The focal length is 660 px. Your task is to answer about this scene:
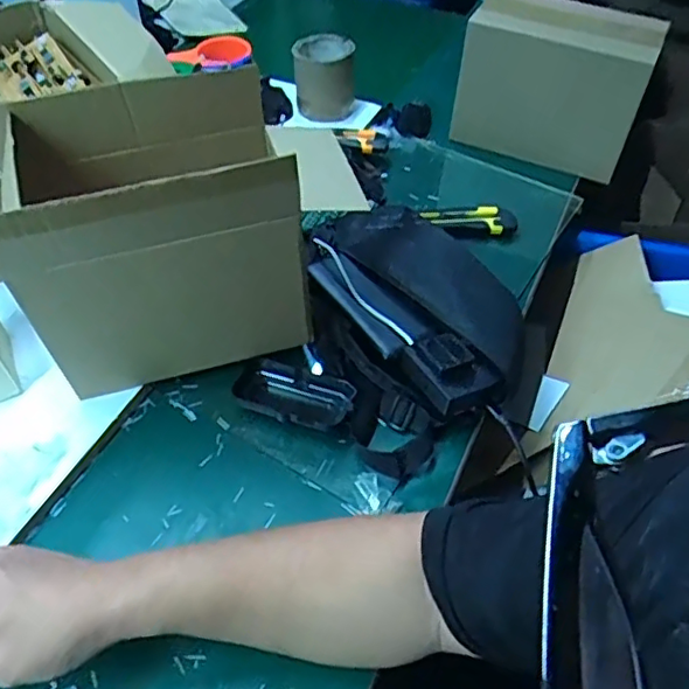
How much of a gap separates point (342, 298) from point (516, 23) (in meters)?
0.463

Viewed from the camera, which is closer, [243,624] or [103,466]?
[243,624]

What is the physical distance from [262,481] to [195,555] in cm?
12.9

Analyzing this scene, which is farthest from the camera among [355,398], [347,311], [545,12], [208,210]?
[545,12]

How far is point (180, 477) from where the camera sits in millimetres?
577

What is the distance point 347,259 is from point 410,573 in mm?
351

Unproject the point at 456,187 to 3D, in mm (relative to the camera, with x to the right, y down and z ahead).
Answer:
(150, -211, 889)

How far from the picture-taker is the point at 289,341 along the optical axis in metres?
0.623

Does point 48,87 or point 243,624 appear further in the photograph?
point 48,87

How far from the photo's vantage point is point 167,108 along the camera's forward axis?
542 millimetres

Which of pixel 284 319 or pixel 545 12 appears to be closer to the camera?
pixel 284 319

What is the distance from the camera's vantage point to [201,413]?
61.2 cm

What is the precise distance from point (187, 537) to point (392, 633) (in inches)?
7.48

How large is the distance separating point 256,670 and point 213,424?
216 mm

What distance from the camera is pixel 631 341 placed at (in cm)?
76.6

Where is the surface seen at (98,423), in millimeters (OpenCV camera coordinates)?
(-220, 70, 591)

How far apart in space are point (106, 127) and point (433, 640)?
469mm

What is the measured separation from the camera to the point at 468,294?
2.117 ft

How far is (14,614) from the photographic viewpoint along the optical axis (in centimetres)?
40.5

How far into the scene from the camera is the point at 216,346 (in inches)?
23.81

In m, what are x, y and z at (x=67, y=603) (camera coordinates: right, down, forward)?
(-0.172, 0.160, 0.410)

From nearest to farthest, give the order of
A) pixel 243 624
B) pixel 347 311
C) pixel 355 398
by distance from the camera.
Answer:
pixel 243 624, pixel 355 398, pixel 347 311

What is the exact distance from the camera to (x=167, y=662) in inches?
18.88
